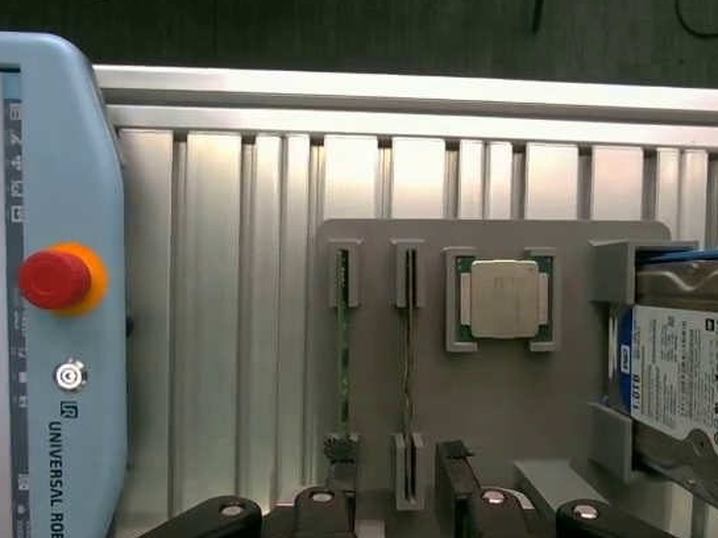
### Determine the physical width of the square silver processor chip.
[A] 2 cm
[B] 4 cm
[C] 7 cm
B

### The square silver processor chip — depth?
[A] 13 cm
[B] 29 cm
B

